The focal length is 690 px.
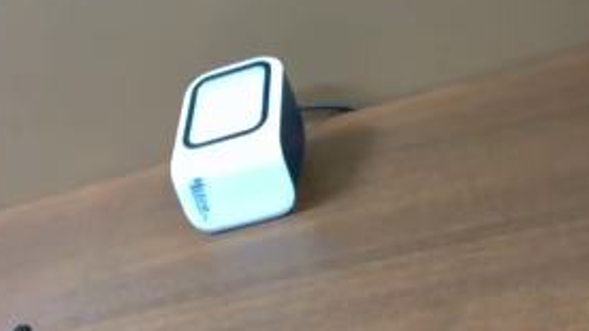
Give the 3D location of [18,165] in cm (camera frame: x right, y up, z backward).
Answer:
(-27.6, 0.2, -73.7)

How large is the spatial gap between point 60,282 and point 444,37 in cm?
37.5

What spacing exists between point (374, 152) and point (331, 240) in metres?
0.11

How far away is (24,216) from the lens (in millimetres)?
725

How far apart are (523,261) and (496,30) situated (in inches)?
10.70

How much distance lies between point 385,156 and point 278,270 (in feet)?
0.45

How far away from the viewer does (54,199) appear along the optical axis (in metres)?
0.73

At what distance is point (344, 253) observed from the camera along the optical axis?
45.8 cm

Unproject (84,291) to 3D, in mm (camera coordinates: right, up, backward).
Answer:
(-155, -93, -548)

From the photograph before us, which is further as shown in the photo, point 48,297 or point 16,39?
point 16,39

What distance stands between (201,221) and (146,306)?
2.98 inches

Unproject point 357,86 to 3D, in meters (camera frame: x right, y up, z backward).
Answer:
(0.060, 0.073, -0.635)

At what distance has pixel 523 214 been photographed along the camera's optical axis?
1.367ft

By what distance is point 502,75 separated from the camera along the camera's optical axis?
0.59m

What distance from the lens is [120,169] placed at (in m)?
0.72

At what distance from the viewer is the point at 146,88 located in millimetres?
670

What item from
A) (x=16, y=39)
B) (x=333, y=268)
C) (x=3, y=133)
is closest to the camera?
(x=333, y=268)

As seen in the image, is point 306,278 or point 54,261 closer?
point 306,278

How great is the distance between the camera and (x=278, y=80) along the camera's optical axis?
1.806 feet

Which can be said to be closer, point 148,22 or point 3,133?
point 148,22

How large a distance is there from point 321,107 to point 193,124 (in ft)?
0.47

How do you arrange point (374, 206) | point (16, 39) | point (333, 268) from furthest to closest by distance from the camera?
point (16, 39), point (374, 206), point (333, 268)

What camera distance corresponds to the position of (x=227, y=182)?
0.52 m
